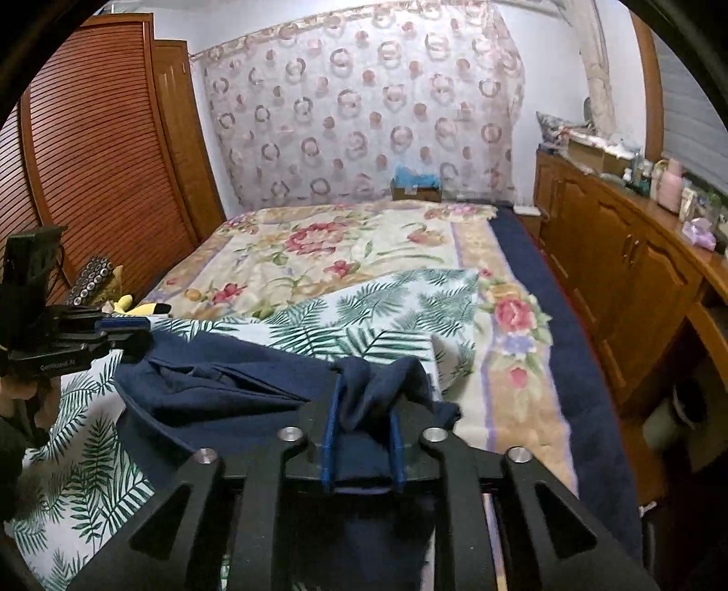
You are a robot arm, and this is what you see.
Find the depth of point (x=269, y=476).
The camera sees point (x=269, y=476) at a depth of 6.2 centimetres.
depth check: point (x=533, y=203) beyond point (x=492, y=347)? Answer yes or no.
yes
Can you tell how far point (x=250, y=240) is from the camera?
As far as I can tell, point (x=250, y=240) is 114.8 centimetres from the camera.
